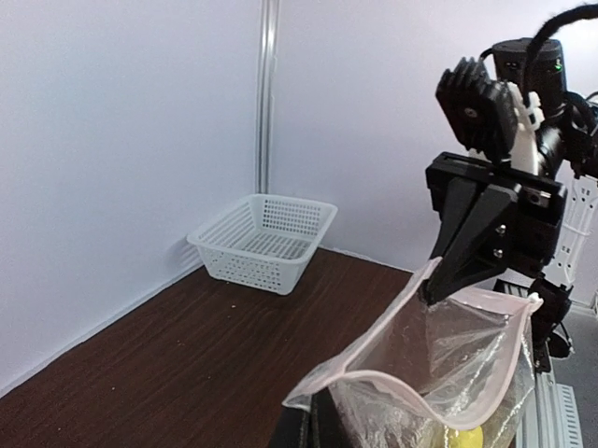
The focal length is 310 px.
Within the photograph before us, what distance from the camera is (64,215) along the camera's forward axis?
1.348 feet

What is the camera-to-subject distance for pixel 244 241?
0.841 metres

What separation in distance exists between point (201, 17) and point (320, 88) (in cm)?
35.3

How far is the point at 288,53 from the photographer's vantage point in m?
0.764

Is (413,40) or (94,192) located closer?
(94,192)

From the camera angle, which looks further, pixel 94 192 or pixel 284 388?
pixel 94 192

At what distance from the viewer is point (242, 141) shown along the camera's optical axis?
2.660 feet

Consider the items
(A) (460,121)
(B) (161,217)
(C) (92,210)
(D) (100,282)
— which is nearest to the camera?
(A) (460,121)

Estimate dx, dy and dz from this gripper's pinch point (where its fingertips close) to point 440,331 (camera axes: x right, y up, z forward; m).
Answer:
(0.092, -0.015, 0.105)

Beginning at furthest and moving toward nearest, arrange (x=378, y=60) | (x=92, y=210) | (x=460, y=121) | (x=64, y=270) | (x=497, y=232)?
(x=378, y=60) > (x=92, y=210) > (x=64, y=270) > (x=497, y=232) > (x=460, y=121)

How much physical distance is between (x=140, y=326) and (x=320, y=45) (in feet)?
2.538

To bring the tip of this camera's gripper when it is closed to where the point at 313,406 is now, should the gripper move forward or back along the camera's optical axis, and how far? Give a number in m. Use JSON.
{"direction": "back", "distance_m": 0.018}

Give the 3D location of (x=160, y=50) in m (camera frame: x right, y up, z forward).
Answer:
(-0.286, 0.355, 0.496)

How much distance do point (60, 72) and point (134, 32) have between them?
16.2 centimetres

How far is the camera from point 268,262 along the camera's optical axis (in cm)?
57.7

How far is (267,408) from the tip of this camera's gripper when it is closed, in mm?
357

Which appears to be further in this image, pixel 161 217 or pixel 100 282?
pixel 161 217

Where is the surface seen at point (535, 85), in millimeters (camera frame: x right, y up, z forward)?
(165, 107, 169)

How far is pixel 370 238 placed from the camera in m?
0.842

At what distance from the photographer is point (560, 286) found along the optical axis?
432 mm

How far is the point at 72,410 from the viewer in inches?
12.57

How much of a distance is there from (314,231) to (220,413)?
0.576 m

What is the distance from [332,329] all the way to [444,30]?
2.283 ft

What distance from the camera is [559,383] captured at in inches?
15.56

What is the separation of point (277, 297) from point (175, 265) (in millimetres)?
252

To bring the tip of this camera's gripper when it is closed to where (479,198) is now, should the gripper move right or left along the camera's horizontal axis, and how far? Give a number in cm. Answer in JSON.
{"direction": "right", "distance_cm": 10.2}

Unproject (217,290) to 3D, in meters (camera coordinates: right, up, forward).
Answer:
(-0.189, -0.121, 0.638)
